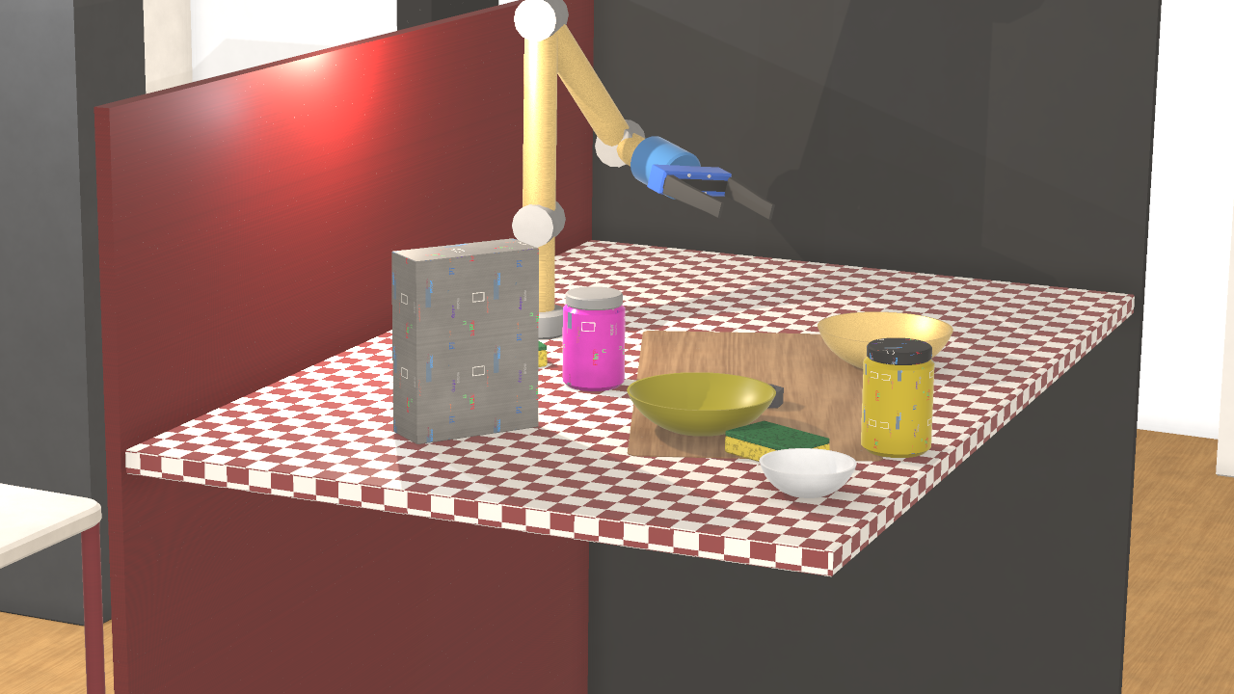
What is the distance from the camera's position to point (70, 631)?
16.381ft

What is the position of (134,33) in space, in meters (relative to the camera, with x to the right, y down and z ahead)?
(-0.842, -0.547, 4.917)

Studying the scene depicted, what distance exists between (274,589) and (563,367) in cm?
46.9

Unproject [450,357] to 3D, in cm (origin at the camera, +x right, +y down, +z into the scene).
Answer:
(-19.3, 1.2, 326.6)

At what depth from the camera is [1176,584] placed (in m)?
5.312

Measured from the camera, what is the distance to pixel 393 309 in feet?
10.765

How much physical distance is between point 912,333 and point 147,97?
108.2cm

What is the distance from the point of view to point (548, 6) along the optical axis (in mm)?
3656

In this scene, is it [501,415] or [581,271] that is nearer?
[501,415]

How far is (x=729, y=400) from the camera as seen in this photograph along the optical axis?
3.401 metres

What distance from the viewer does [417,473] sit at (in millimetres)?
3155

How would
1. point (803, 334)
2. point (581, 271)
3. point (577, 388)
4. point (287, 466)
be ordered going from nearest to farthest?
point (287, 466)
point (577, 388)
point (803, 334)
point (581, 271)

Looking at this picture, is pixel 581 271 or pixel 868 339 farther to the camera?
pixel 581 271

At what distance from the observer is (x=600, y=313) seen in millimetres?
3482

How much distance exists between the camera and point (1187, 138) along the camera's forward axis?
6.175m

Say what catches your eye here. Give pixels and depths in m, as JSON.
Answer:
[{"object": "box", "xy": [465, 339], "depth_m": 3.271}]

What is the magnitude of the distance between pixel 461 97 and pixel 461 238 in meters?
0.200

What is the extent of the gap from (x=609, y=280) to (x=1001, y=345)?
639 millimetres
